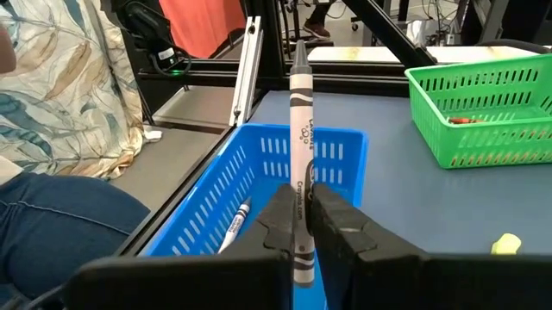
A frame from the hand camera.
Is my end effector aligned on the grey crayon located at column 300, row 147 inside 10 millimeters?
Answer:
No
